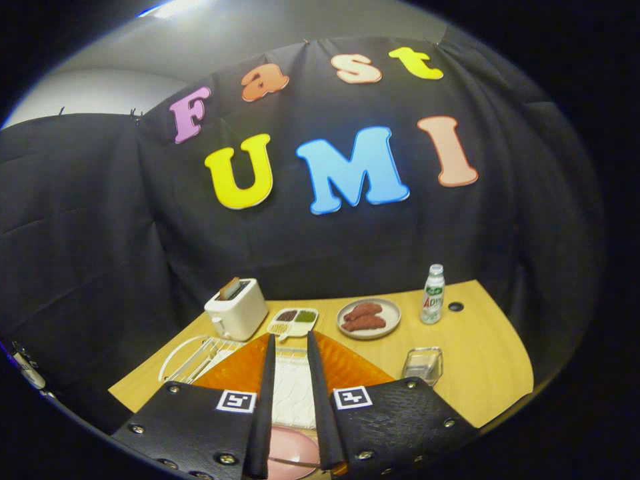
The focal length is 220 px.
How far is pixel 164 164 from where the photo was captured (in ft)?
2.72

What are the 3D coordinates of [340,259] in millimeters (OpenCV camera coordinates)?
(77, 80, 808)

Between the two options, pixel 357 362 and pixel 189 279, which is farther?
pixel 189 279

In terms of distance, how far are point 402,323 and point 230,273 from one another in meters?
0.73

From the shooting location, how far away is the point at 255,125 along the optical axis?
73.1 cm

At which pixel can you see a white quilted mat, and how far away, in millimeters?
(292, 393), 365 millimeters

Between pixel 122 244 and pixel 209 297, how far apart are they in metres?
0.55

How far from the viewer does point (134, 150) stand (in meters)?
0.78

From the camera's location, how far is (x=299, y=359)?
1.594 feet

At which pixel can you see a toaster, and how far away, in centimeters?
(236, 310), 58.6 centimeters

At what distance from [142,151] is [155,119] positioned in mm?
236

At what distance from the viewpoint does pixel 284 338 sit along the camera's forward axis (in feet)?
1.92

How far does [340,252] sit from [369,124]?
21.80 inches

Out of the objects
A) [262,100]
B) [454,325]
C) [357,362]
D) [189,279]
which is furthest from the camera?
[189,279]

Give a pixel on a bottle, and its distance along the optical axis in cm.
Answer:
[432,295], 51.3 cm

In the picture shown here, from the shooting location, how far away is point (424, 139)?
2.116 feet

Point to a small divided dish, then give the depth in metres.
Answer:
(293,321), 0.679 metres

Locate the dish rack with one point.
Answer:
(191,357)

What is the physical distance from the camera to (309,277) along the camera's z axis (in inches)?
33.28

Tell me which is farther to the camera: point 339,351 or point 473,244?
point 473,244

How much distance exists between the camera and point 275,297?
89.2 centimetres

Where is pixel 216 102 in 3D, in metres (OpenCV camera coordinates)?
(-0.437, -0.733, 0.719)

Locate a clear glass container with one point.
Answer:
[423, 364]
